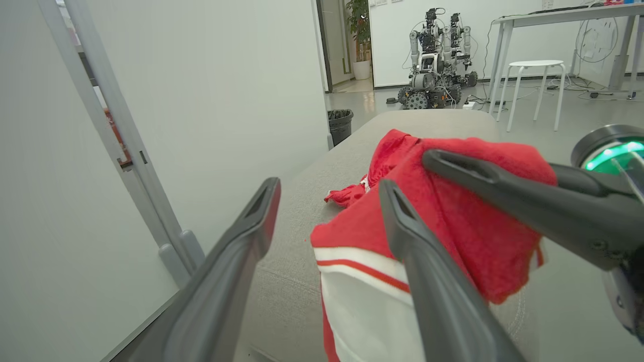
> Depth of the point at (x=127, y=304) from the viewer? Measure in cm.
Its depth is about 61.3 cm.
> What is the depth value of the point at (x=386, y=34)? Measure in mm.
3616 mm, roughly.
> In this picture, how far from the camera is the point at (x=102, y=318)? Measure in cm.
Its depth is about 56.5 cm.
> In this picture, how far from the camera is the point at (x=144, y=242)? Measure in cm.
I'd estimate 64.3 cm.
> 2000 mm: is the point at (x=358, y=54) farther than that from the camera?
yep
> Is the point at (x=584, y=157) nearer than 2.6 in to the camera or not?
nope
